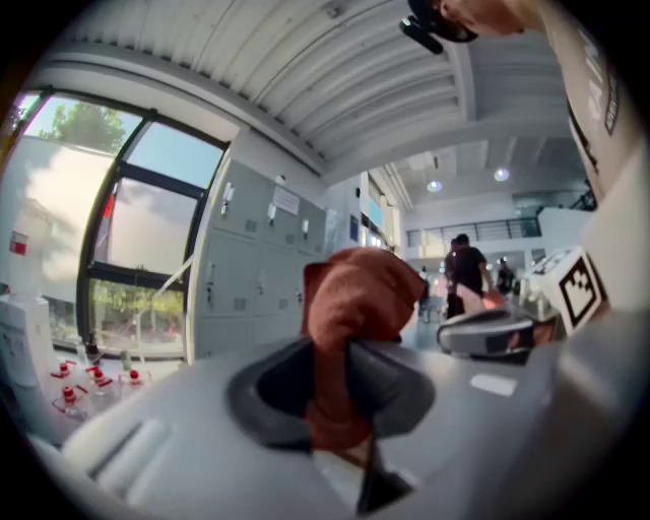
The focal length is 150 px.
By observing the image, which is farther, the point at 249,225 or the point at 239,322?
the point at 249,225

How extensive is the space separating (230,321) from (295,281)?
0.496 meters

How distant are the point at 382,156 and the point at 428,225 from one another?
572.3 cm

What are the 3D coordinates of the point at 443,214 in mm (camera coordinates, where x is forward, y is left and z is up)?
(5451, -4970, 1949)

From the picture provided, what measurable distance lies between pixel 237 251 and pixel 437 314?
16.795 feet

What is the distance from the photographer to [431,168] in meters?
4.307

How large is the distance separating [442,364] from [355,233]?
9.449 ft

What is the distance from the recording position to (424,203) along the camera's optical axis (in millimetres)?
6042

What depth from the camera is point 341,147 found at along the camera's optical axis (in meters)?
1.774

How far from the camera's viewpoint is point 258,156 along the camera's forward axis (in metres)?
1.312

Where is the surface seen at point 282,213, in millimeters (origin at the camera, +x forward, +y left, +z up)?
(1014, 301, 324)

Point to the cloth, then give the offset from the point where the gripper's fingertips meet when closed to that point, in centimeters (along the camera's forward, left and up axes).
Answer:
(350, 316), offset (-1.5, -0.8, 1.7)

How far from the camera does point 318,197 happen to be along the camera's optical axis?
2038 millimetres

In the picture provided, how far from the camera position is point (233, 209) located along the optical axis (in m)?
0.747

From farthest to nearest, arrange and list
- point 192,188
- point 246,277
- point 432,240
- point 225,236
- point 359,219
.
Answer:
point 432,240 → point 359,219 → point 192,188 → point 246,277 → point 225,236

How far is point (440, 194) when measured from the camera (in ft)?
18.086

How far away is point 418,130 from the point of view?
1.200 meters

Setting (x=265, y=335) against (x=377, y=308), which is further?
(x=265, y=335)
